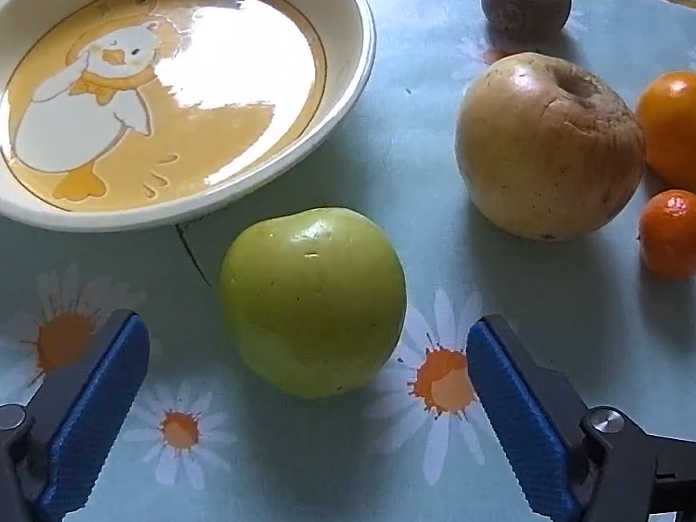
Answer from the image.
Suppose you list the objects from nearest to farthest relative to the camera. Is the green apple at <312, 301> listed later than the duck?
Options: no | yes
no
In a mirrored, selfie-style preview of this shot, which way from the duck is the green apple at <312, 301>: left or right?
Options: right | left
left
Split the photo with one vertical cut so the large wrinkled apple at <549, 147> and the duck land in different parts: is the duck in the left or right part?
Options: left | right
left
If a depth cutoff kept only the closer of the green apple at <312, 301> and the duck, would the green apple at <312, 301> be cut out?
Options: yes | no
no
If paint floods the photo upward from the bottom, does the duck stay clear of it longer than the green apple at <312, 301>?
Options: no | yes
yes
